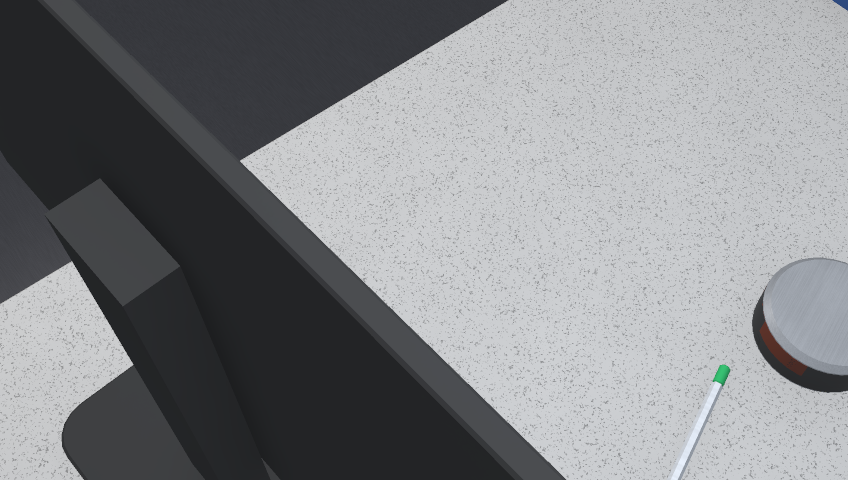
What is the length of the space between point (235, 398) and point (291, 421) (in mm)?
82

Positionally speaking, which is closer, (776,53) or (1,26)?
(1,26)

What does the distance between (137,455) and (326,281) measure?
1.383 ft

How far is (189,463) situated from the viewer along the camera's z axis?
0.605 m

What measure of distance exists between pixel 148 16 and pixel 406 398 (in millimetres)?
1785

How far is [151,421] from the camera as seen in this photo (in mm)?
620

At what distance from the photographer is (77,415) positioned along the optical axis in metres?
0.623

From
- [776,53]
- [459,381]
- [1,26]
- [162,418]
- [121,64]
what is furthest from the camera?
[776,53]

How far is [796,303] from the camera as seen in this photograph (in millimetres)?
631

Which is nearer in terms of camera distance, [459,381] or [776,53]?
[459,381]

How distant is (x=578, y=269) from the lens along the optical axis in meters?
0.688

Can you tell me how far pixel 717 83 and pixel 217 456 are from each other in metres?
0.498

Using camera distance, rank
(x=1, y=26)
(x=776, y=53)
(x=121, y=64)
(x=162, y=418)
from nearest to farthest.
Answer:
(x=121, y=64), (x=1, y=26), (x=162, y=418), (x=776, y=53)

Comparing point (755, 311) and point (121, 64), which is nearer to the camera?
point (121, 64)

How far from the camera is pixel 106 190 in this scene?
384 millimetres

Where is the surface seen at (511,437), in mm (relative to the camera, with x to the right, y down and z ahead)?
(19, 43, 213)

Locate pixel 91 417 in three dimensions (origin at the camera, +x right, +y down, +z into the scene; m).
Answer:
(-0.209, 0.112, 0.622)

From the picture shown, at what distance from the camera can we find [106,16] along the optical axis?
74.09 inches

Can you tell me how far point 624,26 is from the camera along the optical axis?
814mm

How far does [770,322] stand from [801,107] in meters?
0.220

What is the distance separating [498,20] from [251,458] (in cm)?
44.9

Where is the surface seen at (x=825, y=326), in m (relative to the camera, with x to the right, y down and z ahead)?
(0.253, 0.054, 0.622)

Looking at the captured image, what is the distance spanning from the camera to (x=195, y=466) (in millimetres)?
595
